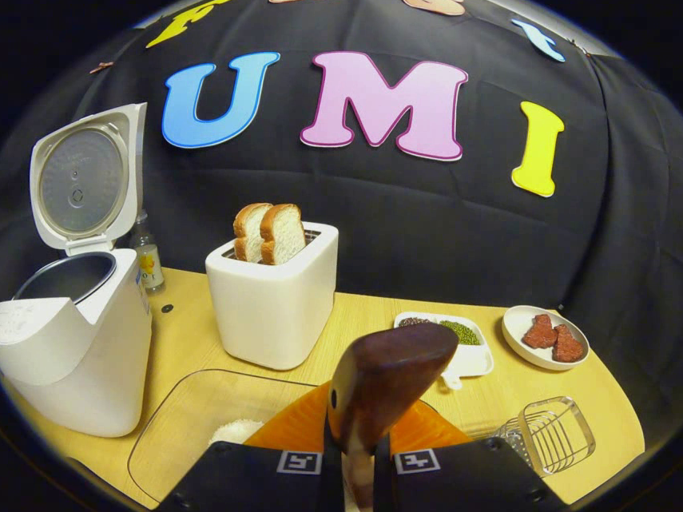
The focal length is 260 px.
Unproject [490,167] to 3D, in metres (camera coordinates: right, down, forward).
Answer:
(0.346, -0.246, 0.502)

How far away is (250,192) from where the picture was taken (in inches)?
20.92

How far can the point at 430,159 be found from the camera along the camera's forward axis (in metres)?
0.503

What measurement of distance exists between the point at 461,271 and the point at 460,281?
0.034 meters

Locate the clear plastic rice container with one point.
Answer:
[177, 426]

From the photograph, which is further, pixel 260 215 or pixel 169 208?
pixel 169 208

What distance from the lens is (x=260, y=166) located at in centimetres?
50.9

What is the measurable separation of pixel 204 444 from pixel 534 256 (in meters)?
0.850

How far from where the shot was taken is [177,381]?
0.245 meters

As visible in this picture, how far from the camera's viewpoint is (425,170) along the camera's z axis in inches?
20.20

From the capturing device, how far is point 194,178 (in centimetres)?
50.9

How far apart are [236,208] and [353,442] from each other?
57.3cm

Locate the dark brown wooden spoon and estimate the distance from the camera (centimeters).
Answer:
(385, 382), 5.3 centimeters

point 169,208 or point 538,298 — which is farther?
point 538,298

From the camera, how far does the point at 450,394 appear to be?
26.1cm

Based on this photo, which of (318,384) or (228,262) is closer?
(228,262)

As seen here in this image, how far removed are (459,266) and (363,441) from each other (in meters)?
0.616

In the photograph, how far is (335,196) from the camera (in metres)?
0.540

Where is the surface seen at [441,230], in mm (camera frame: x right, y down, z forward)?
(232, -71, 567)
